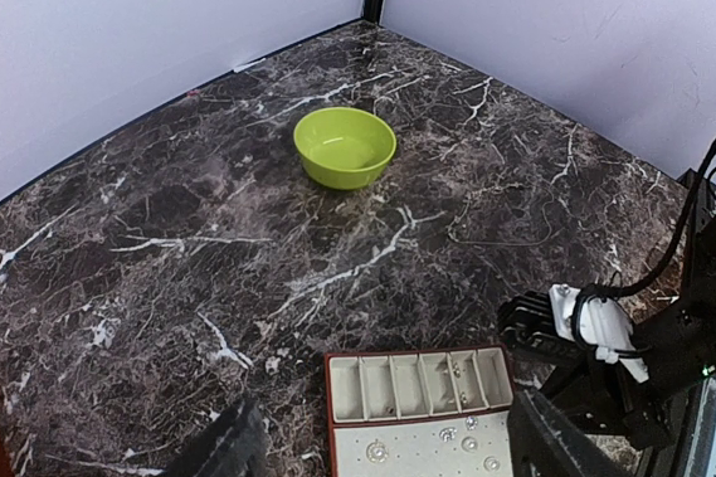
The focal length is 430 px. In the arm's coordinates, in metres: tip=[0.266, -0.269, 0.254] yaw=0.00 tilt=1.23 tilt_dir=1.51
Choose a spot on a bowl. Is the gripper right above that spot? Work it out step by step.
Bowl: pixel (345, 144)
Spot straight below the gripper: below the image
Error right in the image ≈ -0.010 m
Error up in the image ≈ 0.386 m
Image right, in the arm's axes = (cos(yaw), sin(yaw)) = (cos(0.00), sin(0.00)) = (1.000, 0.000)
Image up, in the arm's axes = (-sin(yaw), cos(yaw)) = (0.000, 1.000)
Move = error right × image right + error up × image up = -0.010 × (1.000, 0.000) + 0.386 × (0.000, 1.000) = (-0.010, 0.386) m
Goal = tip + move = (0.266, -0.269) + (-0.010, 0.386) = (0.256, 0.117) m
Length of the move = √((-0.010)² + 0.386²) = 0.386 m
Lined up (within 0.02 m)? 0.386 ≥ 0.02, so no
